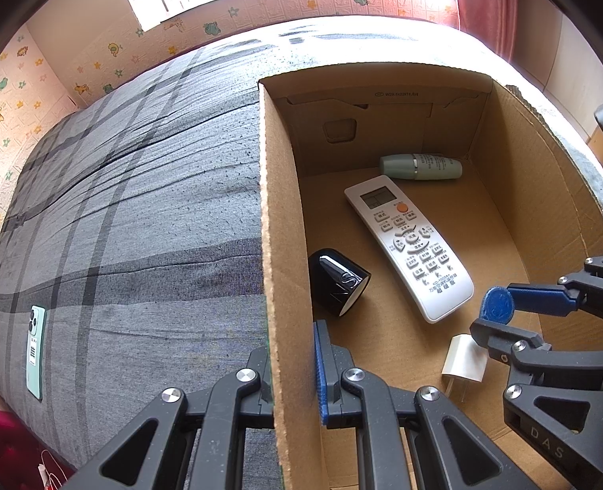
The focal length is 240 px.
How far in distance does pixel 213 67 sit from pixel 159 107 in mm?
168

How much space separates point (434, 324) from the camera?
15.7cm

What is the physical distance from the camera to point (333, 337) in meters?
0.165

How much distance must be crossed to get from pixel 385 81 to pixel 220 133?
0.237 meters

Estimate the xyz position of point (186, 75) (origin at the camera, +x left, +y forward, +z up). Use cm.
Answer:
(29.3, 47.2, 45.2)

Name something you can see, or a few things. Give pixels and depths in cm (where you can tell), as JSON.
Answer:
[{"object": "grey plaid sheet", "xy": [123, 212], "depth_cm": 27.4}, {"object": "mint green phone", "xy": [36, 349]}]

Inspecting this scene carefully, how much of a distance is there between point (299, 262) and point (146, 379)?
185mm

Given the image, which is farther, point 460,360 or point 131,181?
point 131,181

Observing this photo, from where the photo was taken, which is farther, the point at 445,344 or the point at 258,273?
the point at 258,273

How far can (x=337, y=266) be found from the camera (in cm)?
15.9

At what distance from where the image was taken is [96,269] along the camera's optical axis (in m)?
0.235

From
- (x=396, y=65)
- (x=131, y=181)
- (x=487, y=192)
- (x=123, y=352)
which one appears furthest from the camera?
(x=131, y=181)

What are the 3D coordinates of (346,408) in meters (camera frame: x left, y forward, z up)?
(-0.015, 0.064, -0.051)

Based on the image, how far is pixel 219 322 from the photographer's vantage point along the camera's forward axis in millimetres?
183

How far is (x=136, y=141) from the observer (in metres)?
0.368

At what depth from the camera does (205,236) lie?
8.94 inches

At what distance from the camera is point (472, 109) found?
0.168 m

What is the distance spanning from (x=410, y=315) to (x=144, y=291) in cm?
24.7
